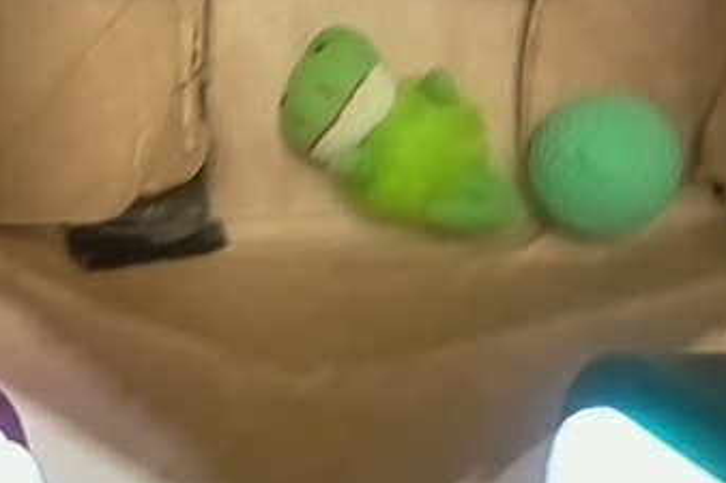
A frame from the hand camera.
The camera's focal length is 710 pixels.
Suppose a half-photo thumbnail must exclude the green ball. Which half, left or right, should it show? left
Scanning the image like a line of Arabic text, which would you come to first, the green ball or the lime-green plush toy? the green ball
